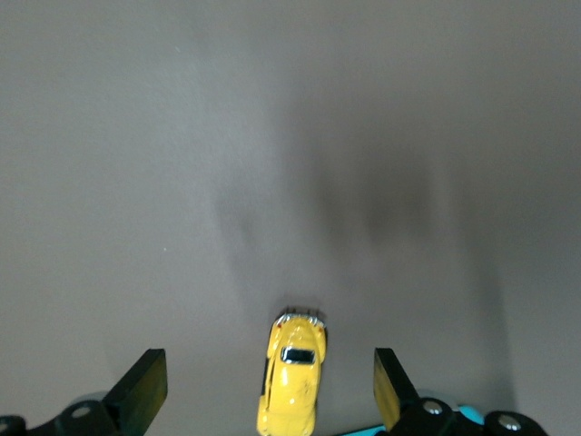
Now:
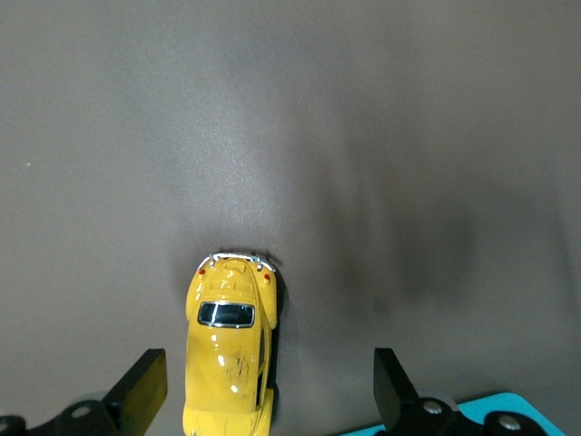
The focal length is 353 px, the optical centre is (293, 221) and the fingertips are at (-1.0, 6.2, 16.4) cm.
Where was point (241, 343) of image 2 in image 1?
[307, 374]
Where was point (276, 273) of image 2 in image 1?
[325, 328]
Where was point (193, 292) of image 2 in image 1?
[277, 338]
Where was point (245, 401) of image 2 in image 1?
[306, 409]
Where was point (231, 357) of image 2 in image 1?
[302, 382]
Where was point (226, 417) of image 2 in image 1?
[290, 419]
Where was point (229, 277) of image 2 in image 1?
[297, 331]
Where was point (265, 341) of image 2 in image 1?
[318, 371]
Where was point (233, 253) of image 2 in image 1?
[298, 310]
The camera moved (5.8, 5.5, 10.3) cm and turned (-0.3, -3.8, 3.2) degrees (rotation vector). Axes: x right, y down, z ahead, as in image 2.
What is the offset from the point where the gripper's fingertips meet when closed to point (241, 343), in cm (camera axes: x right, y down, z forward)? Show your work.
Same point in image 1: (307, 374)
Lens distortion: small
Without the rotation = (307, 374) rotated by (0.3, 3.8, -3.2) degrees = (339, 371)
Parallax in x = 339 − 241 = 98 px
Pixels from centre = 339 − 293 = 46 px
Depth = (focal length × move right − pixels from centre × move ahead) ÷ parallax = (353 × 5.8 − 46 × 10.3) ÷ 98 = (2047.4 − 473.8) ÷ 98 = 1573.6 ÷ 98 = 16.1 cm
Right of the camera = (x − centre x) × depth ÷ focal length = (241 − 293) × 16.1 ÷ 353 = -2.4 cm
Down from the camera = (y − centre y) × depth ÷ focal length = (343 − 221) × 16.1 ÷ 353 = 5.6 cm
From the fingertips = (right, down, depth) − fingertips = (-2.4, 5.6, 16.1) − (-1.0, 6.2, 16.4) = (-1.4, -0.6, -0.3) cm
Is that point where the fingertips would close? yes
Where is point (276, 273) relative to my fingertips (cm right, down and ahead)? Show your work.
Same point in image 1: (325, 328)
Lens distortion: small
Without the rotation = (325, 328) rotated by (0.3, 3.8, -3.2) degrees = (355, 324)
Parallax in x = 355 − 276 = 79 px
Pixels from centre = 355 − 293 = 62 px
Depth = (focal length × move right − pixels from centre × move ahead) ÷ parallax = (353 × 5.8 − 62 × 10.3) ÷ 79 = (2047.4 − 638.6) ÷ 79 = 1408.8 ÷ 79 = 17.8 cm
Right of the camera = (x − centre x) × depth ÷ focal length = (276 − 293) × 17.8 ÷ 353 = -0.9 cm
Down from the camera = (y − centre y) × depth ÷ focal length = (273 − 221) × 17.8 ÷ 353 = 2.6 cm
From the fingertips = (right, down, depth) − fingertips = (-0.9, 2.6, 17.8) − (-1.0, 6.2, 16.4) = (0.1, -3.6, 1.4) cm
Is that point where the fingertips would close? no
